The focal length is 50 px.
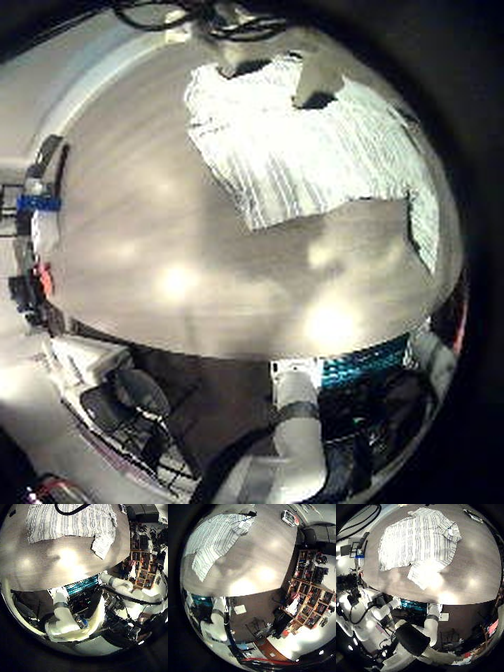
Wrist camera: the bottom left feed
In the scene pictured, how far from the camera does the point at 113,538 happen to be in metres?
0.259

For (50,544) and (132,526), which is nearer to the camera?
(50,544)

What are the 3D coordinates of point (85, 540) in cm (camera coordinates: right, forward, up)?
(-0.3, 21.5, 25.7)

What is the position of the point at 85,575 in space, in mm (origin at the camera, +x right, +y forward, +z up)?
(6, 354, 80)

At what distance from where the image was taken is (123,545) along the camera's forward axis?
1.204 feet

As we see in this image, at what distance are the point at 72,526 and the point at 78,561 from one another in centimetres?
19.7

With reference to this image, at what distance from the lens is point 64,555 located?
0.754ft

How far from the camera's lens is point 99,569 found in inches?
14.91

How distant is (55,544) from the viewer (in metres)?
0.179

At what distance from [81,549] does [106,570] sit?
1.284 feet

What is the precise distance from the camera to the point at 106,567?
0.406m

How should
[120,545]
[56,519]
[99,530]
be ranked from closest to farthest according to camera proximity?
[56,519] < [99,530] < [120,545]

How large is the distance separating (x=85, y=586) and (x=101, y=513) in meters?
0.653

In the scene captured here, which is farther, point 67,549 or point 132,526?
point 132,526

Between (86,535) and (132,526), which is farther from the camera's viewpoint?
(132,526)

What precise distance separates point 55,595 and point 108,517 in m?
0.760

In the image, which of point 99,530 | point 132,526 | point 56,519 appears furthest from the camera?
point 132,526

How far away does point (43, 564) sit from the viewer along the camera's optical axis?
0.217 m

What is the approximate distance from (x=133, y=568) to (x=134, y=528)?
166.6cm

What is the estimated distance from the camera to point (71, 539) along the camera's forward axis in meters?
0.189

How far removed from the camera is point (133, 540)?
2.777 feet

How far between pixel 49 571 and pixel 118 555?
0.616m

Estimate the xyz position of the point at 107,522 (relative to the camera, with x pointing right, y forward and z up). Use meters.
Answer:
(0.174, 0.154, 0.466)
